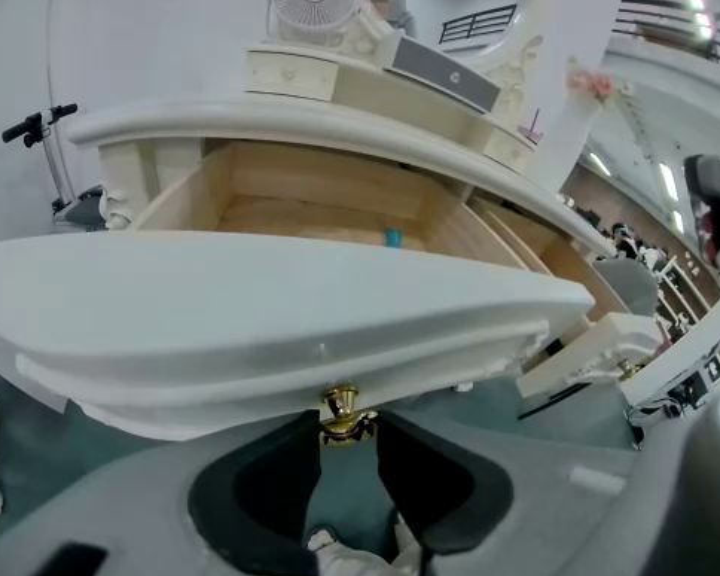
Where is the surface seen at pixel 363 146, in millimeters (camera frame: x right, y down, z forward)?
(5, -135, 197)

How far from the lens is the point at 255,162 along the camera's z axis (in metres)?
0.258

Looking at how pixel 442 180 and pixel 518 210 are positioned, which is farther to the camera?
pixel 518 210

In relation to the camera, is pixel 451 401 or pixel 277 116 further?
pixel 451 401

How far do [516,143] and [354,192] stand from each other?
1.654 feet

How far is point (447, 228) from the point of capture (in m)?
0.301

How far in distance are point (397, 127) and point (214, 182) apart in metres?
0.203

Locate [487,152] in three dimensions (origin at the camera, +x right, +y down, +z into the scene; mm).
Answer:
(325, -349, 494)

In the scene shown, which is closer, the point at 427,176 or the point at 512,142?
the point at 427,176

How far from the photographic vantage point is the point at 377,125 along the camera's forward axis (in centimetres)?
18.7

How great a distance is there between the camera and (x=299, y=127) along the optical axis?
0.166 m

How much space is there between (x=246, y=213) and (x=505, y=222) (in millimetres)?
423

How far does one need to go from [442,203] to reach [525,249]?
0.133 m

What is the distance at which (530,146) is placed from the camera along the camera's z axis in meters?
0.473

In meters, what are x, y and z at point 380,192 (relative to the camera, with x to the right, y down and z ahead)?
(0.030, -0.141, 0.321)

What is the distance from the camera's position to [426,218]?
344 millimetres

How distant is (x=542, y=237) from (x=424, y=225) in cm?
30.7

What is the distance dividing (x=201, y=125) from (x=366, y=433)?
251 millimetres

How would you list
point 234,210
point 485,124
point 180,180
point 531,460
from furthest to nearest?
point 485,124, point 234,210, point 180,180, point 531,460

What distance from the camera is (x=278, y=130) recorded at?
0.540 feet

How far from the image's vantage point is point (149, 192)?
17.3cm

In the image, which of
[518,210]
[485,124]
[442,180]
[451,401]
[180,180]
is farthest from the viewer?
[451,401]

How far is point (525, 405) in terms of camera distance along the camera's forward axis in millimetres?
852
